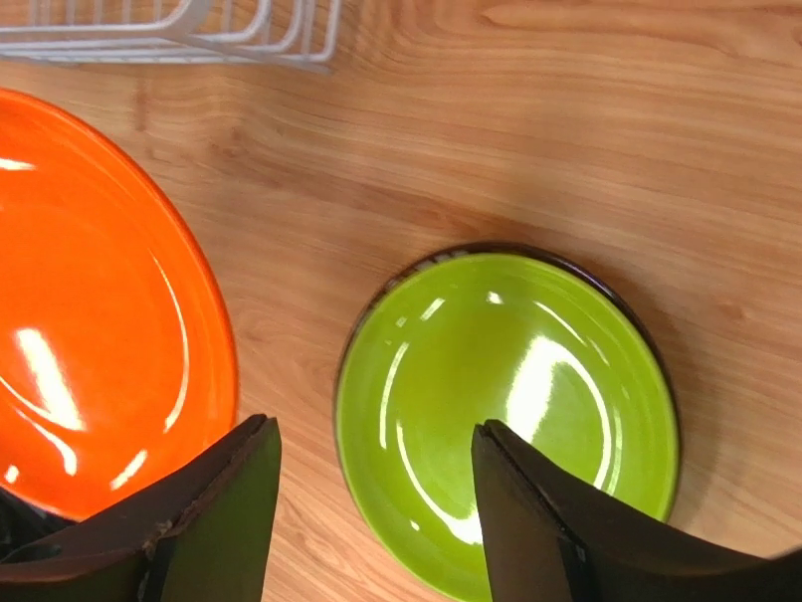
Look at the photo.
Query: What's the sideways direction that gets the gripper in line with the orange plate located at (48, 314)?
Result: Left.
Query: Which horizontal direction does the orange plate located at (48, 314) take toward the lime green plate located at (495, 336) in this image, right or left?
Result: Right.
